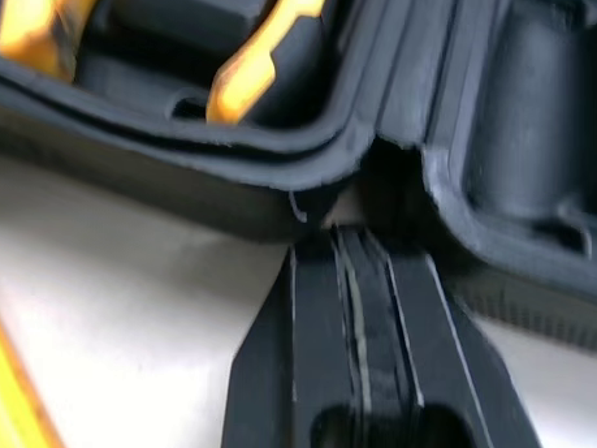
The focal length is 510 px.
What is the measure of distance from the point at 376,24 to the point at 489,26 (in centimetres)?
2.6

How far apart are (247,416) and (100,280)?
0.057 m

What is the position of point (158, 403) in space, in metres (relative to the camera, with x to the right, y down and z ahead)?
(-0.025, 0.032, 0.090)

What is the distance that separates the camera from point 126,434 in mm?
87

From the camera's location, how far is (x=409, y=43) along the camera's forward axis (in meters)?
0.092

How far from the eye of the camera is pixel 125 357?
94 mm

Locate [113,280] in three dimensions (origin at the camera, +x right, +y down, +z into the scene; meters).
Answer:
(-0.036, 0.011, 0.100)

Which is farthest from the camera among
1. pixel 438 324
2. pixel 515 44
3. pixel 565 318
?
pixel 515 44

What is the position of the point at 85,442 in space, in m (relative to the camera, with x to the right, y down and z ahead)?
(-0.036, 0.037, 0.086)

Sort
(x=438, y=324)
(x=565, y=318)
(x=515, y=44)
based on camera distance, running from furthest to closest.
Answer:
1. (x=515, y=44)
2. (x=565, y=318)
3. (x=438, y=324)

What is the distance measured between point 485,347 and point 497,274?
0.019m

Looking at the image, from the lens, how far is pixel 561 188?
101 millimetres

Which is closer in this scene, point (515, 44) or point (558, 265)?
point (558, 265)

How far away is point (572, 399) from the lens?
0.098m

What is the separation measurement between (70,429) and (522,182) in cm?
9.5

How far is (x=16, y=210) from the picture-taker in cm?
10.3

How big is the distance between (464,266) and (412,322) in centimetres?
2.0

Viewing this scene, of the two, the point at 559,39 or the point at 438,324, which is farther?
the point at 559,39

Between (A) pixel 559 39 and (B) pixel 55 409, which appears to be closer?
(B) pixel 55 409

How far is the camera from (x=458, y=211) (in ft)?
0.244

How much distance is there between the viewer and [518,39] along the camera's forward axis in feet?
0.407

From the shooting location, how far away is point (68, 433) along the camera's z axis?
0.086 m
